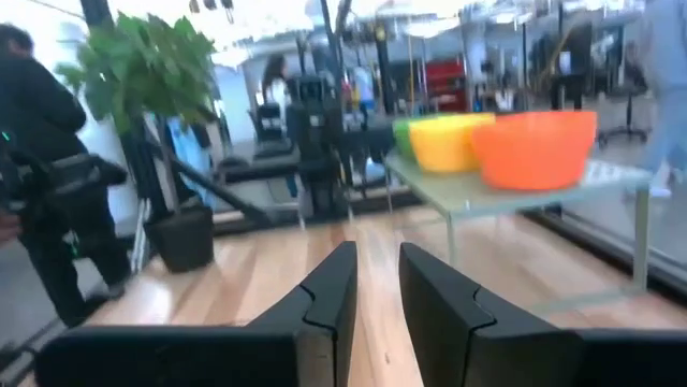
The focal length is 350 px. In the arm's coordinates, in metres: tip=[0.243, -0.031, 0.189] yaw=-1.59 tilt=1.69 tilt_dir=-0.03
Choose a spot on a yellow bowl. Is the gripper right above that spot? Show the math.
Yellow bowl: at (442, 134)
Where the gripper would land: below the image
Gap right in the image ≈ 0.115 m
Gap up in the image ≈ 0.358 m
Image right, in the arm's axes = (cos(yaw), sin(yaw)) = (cos(-1.59), sin(-1.59)) = (-0.019, -1.000)
Image up, in the arm's axes = (-sin(yaw), cos(yaw)) = (1.000, -0.019)
Move = gap right × image right + gap up × image up = 0.115 × (-0.019, -1.000) + 0.358 × (1.000, -0.019) = (0.356, -0.122) m
Target = tip + move = (0.243, -0.031) + (0.356, -0.122) = (0.599, -0.153) m
Length of the move = √(0.356² + (-0.122)²) = 0.376 m
Lined up (within 0.02 m)? 0.376 ≥ 0.02, so no
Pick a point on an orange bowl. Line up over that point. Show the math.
Orange bowl: at (532, 146)
Where the gripper would land: below the image
Gap right in the image ≈ 0.163 m
Gap up in the image ≈ 0.223 m
Image right, in the arm's axes = (cos(yaw), sin(yaw)) = (cos(-1.59), sin(-1.59)) = (-0.019, -1.000)
Image up, in the arm's axes = (-sin(yaw), cos(yaw)) = (1.000, -0.019)
Move = gap right × image right + gap up × image up = 0.163 × (-0.019, -1.000) + 0.223 × (1.000, -0.019) = (0.220, -0.167) m
Target = tip + move = (0.243, -0.031) + (0.220, -0.167) = (0.463, -0.198) m
Length of the move = √(0.220² + (-0.167)²) = 0.276 m
Lined up already (within 0.02 m)? 0.276 ≥ 0.02, so no
